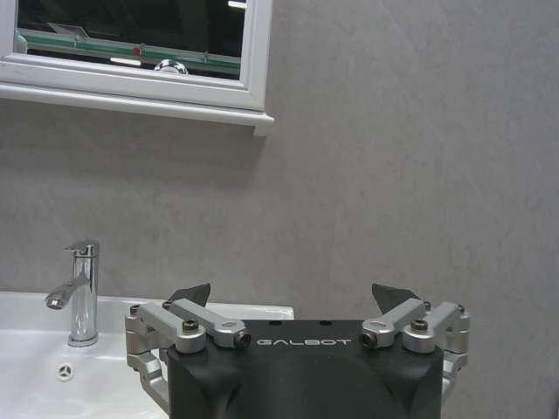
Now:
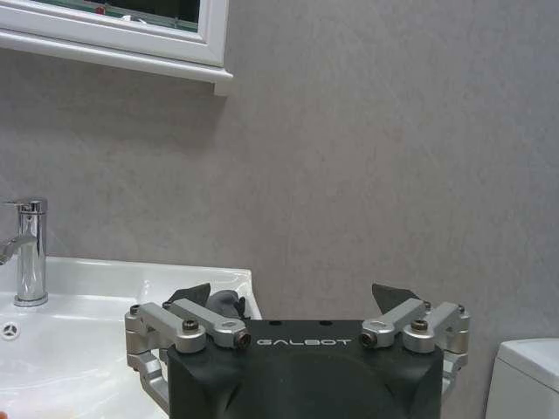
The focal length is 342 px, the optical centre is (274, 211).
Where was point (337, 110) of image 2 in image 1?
[375, 145]
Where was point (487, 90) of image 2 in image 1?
[530, 116]
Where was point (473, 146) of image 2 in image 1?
[519, 174]
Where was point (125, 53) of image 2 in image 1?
[172, 104]
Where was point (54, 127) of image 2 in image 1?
[105, 173]
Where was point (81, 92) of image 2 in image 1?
[130, 140]
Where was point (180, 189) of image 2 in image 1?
[222, 228]
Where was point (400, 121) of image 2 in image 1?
[440, 153]
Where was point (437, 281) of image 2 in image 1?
[487, 316]
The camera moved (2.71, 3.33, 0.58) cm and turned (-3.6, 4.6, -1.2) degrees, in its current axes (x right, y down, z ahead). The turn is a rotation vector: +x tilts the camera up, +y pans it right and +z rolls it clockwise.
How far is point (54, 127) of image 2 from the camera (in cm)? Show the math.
Match in image 1: (105, 173)
Lens distortion: small
Corrected for the turn = (105, 173) rotated by (3.6, -4.6, 1.2) degrees = (69, 145)
Parallax in y = 145 - 127 = 18 px
Pixels from centre = 145 - 211 = -66 px
Depth = (focal length · move down - pixels from centre · move ahead) / parallax = (342 · 3.33 - (-66) · 0.58) / 18 = (1138.86 - (-38.28)) / 18 = 1177.14 / 18 = 65.4 cm
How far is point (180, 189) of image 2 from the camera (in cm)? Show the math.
Match in image 1: (222, 228)
Lens distortion: small
Corrected for the turn = (222, 228) rotated by (3.6, -4.6, 1.2) degrees = (193, 205)
Parallax in y = 205 - 189 = 16 px
Pixels from centre = 205 - 211 = -6 px
Depth = (focal length · move down - pixels from centre · move ahead) / parallax = (342 · 3.33 - (-6) · 0.58) / 16 = (1138.86 - (-3.48)) / 16 = 1142.34 / 16 = 71.4 cm
